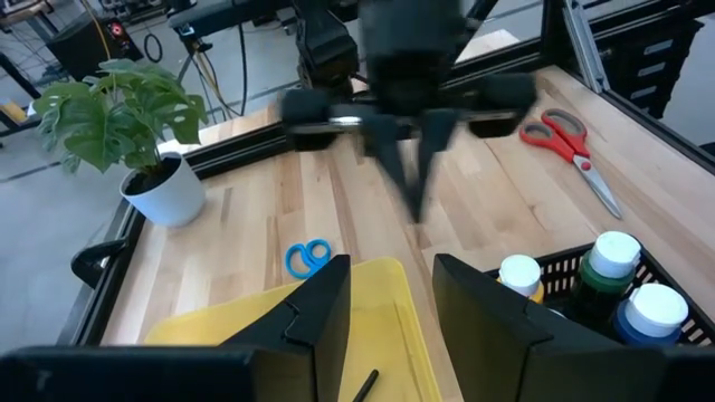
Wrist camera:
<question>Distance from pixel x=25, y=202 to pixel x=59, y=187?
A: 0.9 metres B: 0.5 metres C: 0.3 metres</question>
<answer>C: 0.3 metres</answer>
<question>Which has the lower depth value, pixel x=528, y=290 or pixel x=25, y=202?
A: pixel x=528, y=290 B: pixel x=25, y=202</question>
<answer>A: pixel x=528, y=290</answer>
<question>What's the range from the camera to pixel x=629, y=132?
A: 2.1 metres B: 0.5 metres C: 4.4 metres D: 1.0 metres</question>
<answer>B: 0.5 metres</answer>
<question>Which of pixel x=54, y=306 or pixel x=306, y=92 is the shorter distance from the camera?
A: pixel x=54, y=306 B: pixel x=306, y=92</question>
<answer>B: pixel x=306, y=92</answer>
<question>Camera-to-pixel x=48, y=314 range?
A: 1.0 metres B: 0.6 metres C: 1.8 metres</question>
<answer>C: 1.8 metres</answer>
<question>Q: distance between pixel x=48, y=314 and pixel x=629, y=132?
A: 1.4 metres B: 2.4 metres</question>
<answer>B: 2.4 metres</answer>
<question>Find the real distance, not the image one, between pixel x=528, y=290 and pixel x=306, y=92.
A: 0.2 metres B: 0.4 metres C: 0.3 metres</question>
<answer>A: 0.2 metres</answer>
